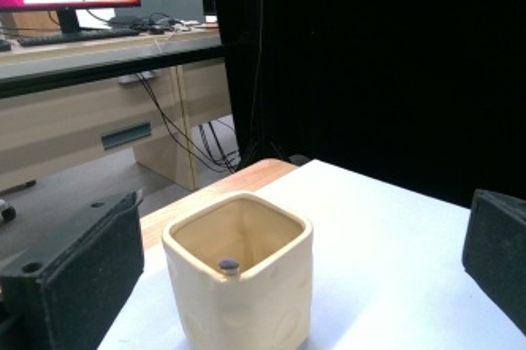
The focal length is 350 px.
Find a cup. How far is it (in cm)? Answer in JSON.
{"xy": [240, 289], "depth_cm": 18.8}
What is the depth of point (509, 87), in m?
0.886
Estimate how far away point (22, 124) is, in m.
1.159
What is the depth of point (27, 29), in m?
1.531
